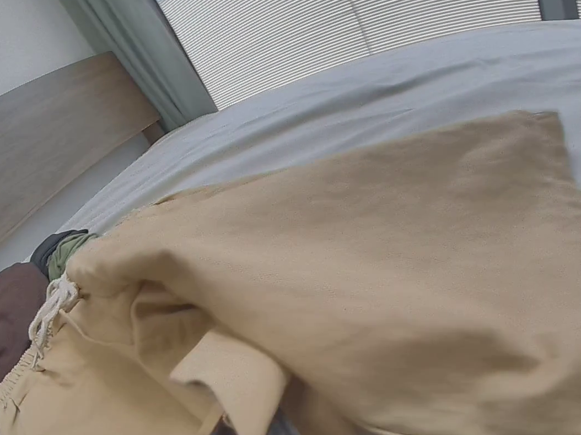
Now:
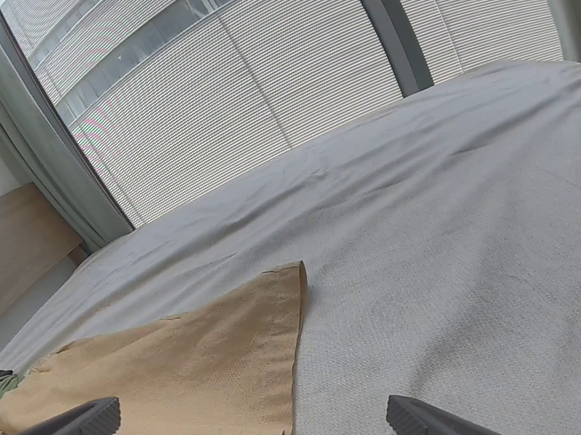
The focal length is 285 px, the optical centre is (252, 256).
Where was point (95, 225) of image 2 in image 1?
[178, 101]
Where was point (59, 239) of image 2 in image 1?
[136, 112]
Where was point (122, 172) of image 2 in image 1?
[214, 46]
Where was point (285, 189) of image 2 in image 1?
[446, 66]
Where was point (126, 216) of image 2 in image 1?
[210, 96]
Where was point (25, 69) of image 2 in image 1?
out of view
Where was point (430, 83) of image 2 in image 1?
[576, 15]
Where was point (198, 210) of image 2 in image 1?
[313, 86]
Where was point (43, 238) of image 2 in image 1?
[120, 110]
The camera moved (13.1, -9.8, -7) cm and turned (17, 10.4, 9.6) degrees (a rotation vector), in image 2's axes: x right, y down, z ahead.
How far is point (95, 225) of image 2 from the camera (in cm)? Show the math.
In image 1: (178, 101)
Lens distortion: too large to triangulate
Depth by eye ~ 122.5 cm
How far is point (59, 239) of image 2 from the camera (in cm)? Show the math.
In image 1: (136, 112)
Lens distortion: too large to triangulate
Depth by eye ~ 117.9 cm
